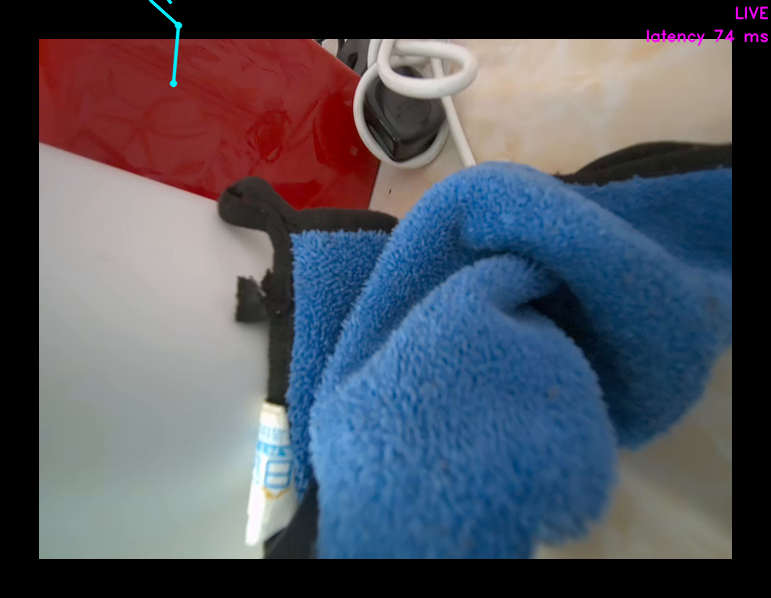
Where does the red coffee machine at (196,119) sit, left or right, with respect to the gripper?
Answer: left
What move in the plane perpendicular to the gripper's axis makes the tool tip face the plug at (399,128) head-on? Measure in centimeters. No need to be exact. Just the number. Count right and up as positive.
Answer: (+1, +9)
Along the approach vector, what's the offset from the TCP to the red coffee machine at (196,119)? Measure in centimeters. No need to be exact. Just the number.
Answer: 12
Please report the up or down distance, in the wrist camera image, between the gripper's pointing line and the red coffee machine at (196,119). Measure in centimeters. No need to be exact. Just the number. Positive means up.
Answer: +9
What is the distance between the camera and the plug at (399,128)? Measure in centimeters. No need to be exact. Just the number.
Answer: 18
